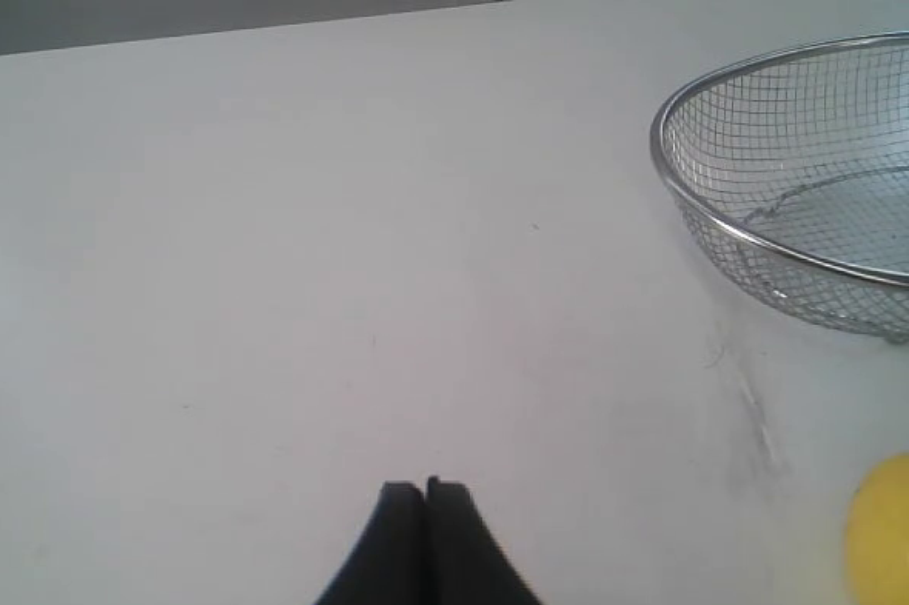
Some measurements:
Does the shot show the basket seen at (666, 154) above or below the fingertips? Above
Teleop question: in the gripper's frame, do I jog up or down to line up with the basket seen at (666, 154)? Up
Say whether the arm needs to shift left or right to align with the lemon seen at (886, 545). Right
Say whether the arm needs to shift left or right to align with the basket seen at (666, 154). Right
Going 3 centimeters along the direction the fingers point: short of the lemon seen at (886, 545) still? Yep
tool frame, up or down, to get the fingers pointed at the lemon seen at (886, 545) Down
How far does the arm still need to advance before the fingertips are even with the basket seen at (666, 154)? 26.1 centimeters
